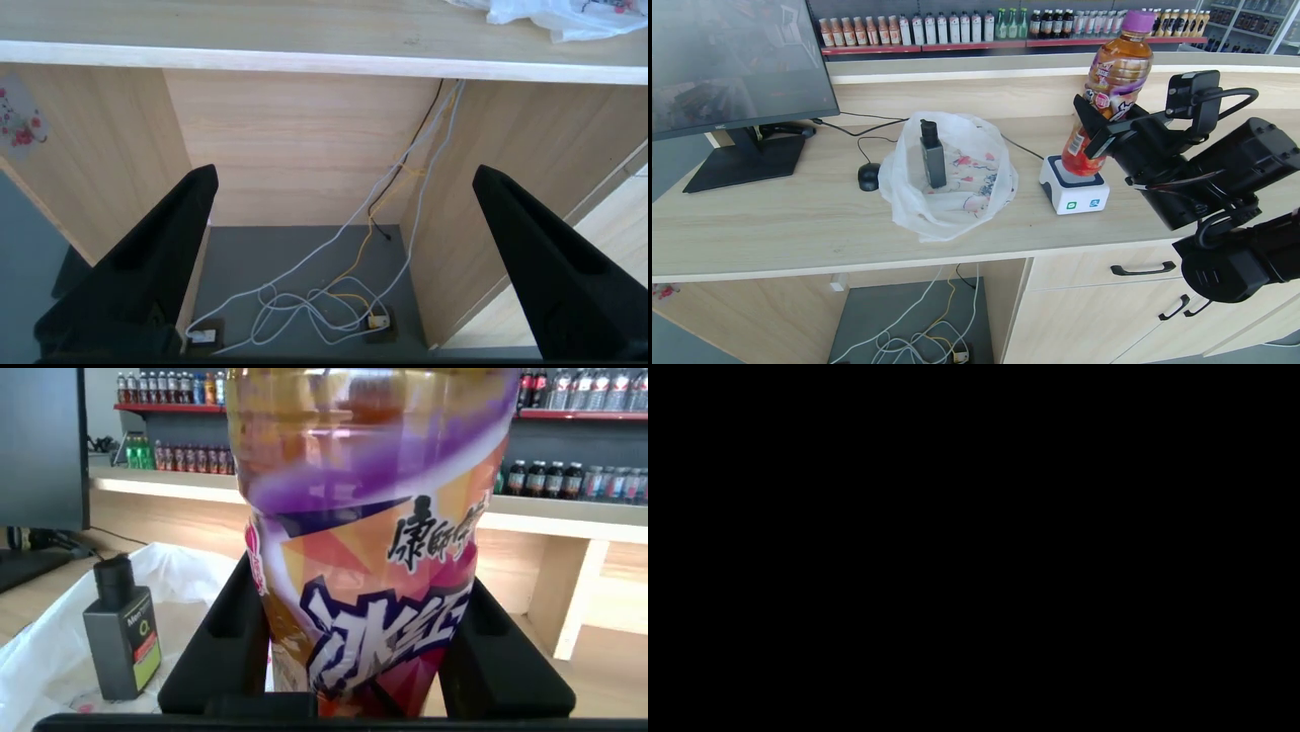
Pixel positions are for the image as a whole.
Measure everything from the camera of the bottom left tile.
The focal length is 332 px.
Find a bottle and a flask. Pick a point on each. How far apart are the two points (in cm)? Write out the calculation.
Bottle: at (365, 541), depth ~ 6.4 cm
Flask: at (122, 636), depth ~ 30.2 cm
Offset across the image ~ 20.8 cm
Depth offset = 30.2 - 6.4 = 23.8 cm
Total distance = sqrt(offset across the image**2 + depth offset**2) = sqrt(20.8**2 + 23.8**2) = 31.6 cm
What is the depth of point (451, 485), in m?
0.061
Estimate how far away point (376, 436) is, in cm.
5.4
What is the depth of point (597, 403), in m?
1.579
